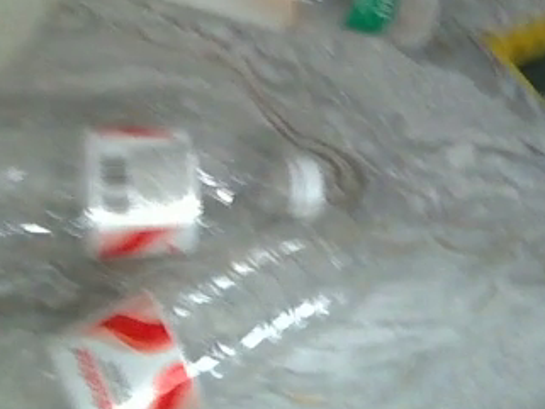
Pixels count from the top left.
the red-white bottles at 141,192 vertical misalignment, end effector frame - Down by 9 cm.
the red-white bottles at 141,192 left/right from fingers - Left by 6 cm.
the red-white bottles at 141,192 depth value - 30 cm.
